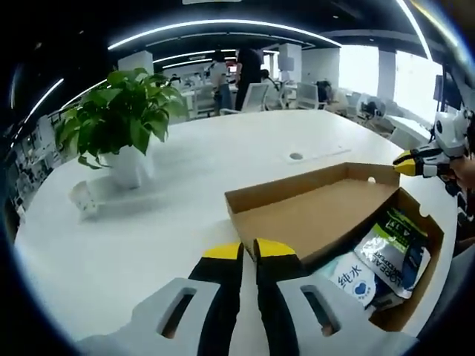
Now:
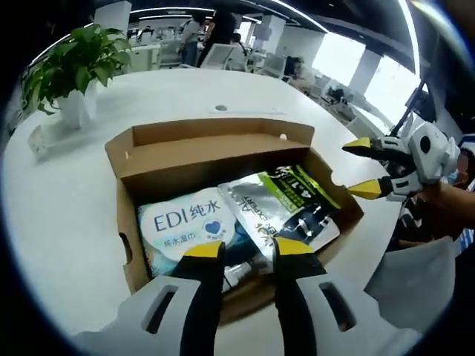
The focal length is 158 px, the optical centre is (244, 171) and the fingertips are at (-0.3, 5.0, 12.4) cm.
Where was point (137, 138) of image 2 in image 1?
[235, 205]
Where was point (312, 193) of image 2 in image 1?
[409, 230]
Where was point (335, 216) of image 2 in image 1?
[427, 244]
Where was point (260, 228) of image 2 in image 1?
[391, 275]
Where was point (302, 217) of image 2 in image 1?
[410, 254]
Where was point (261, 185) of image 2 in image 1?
[380, 238]
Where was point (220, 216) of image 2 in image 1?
[363, 278]
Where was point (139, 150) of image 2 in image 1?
[243, 217]
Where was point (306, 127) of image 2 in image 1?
[391, 167]
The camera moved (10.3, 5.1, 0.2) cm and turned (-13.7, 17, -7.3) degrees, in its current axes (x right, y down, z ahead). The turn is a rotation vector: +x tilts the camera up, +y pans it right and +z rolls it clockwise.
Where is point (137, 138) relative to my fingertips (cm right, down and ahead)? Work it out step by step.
Same point in image 1: (235, 205)
Lens distortion: too large to triangulate
Depth ≈ 24.1 cm
Right of the camera ≈ -20.0 cm
Down from the camera ≈ -6.3 cm
Offset = (right, down, depth) - fingertips = (-20.0, -6.3, 24.1) - (-0.3, 5.0, 12.4) = (-19.7, -11.3, 11.7) cm
Would the fingertips close on that exact spot? no
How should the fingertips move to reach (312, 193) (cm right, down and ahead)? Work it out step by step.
Same point in image 1: (409, 230)
Lens distortion: too large to triangulate
Depth ≈ 22.2 cm
Right of the camera ≈ 10.4 cm
Down from the camera ≈ 3.4 cm
Offset = (right, down, depth) - fingertips = (10.4, 3.4, 22.2) - (-0.3, 5.0, 12.4) = (10.7, -1.6, 9.8) cm
Would the fingertips close on that exact spot? no
